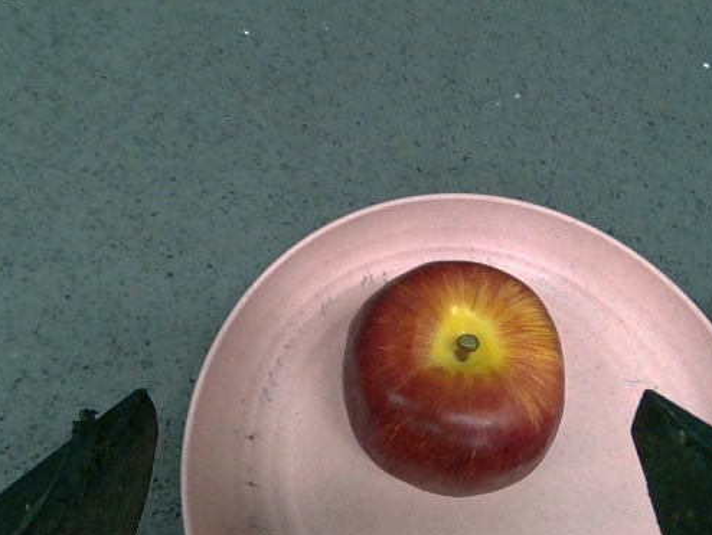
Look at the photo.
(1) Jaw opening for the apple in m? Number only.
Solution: 0.069
